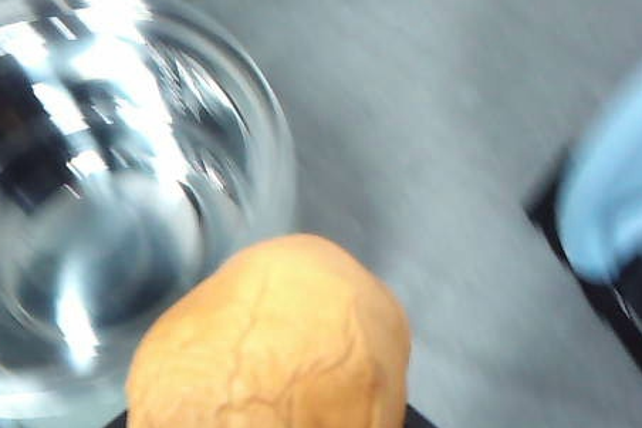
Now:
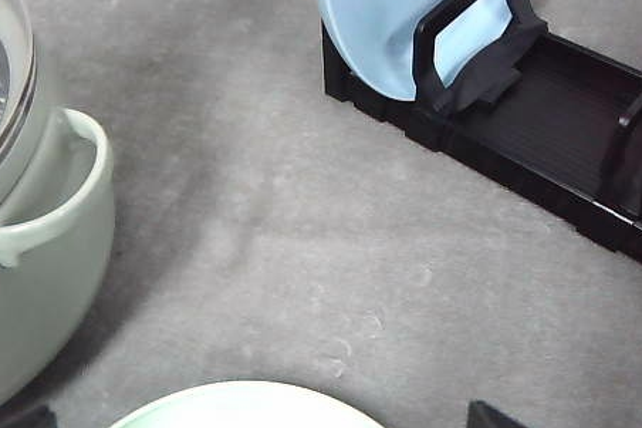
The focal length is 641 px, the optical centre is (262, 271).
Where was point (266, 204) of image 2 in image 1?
[427, 311]
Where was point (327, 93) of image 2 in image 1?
[524, 210]
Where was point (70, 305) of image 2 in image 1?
hidden
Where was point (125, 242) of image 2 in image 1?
hidden
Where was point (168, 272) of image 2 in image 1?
hidden
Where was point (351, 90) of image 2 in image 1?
[549, 224]
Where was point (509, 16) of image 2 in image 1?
out of view
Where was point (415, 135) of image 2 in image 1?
[591, 298]
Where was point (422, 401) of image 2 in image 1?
out of view
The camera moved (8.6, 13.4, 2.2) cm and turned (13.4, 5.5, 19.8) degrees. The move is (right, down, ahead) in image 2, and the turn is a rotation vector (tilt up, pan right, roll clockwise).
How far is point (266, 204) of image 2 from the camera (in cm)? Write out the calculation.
Match in image 1: (427, 311)
Lens distortion: small
Corrected for the turn = (427, 311) rotated by (-13.4, -5.5, -19.8) degrees = (398, 411)
Parallax in y = 411 - 204 = 207 px
Pixels from centre = 411 - 271 = 140 px
Depth = (focal length * move down - pixels from centre * move ahead) / parallax = (641 * 13.4 - 140 * 2.2) / 207 = (8589.4 - 308) / 207 = 8281.4 / 207 = 40.0 cm
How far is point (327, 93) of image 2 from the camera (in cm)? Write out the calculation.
Match in image 1: (524, 210)
Lens distortion: small
Corrected for the turn = (524, 210) rotated by (-13.4, -5.5, -19.8) degrees = (444, 286)
Parallax in y = 286 - 93 = 193 px
Pixels from centre = 286 - 271 = 15 px
Depth = (focal length * move down - pixels from centre * move ahead) / parallax = (641 * 13.4 - 15 * 2.2) / 193 = (8589.4 - 33) / 193 = 8556.4 / 193 = 44.3 cm
